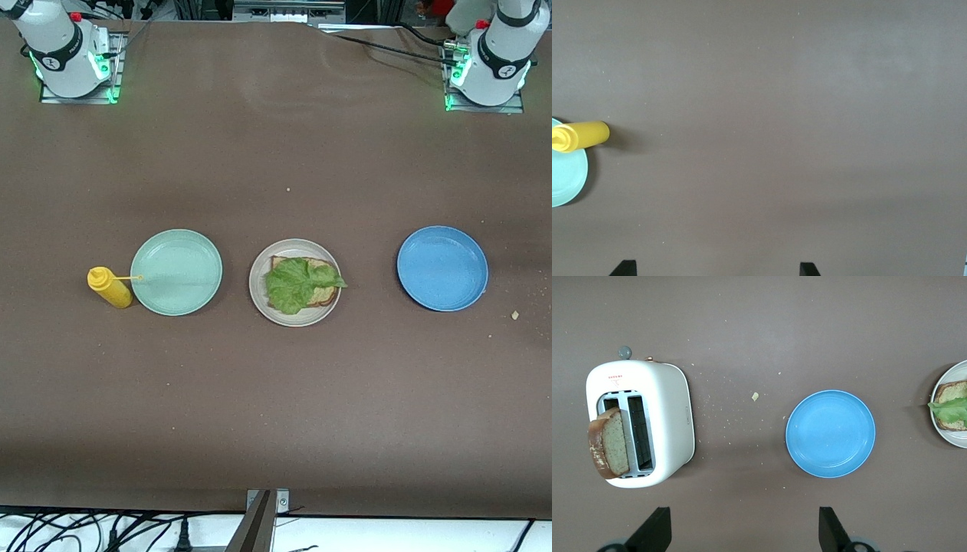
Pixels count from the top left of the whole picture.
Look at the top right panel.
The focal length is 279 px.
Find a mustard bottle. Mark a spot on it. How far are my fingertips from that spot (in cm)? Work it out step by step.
Where the fingertips would meet: at (721, 268), depth ≈ 16.4 cm
Mustard bottle: at (580, 137), depth ≈ 46.3 cm
Forward = object depth - fingertip depth = 46.3 - 16.4 = 29.9 cm
Right of the fingertips ≈ -25.6 cm
Down from the fingertips ≈ -11.1 cm
Straight-line distance = √(forward² + right² + down²) = √(29.9² + (-25.6)² + (-11.1)²) = 40.9 cm
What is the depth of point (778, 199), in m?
0.630
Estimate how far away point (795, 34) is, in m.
0.559
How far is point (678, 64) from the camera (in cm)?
56.1
